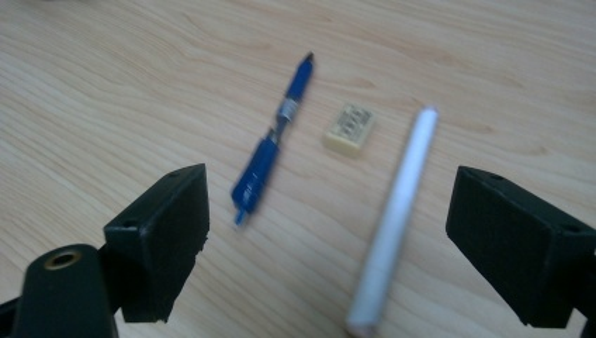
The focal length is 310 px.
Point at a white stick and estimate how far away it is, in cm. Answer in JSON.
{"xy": [363, 320], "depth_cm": 12.7}
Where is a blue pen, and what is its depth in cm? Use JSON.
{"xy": [249, 186], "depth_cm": 16.6}
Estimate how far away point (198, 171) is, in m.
0.087
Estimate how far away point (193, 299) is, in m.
0.141
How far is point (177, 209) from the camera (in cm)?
7.4
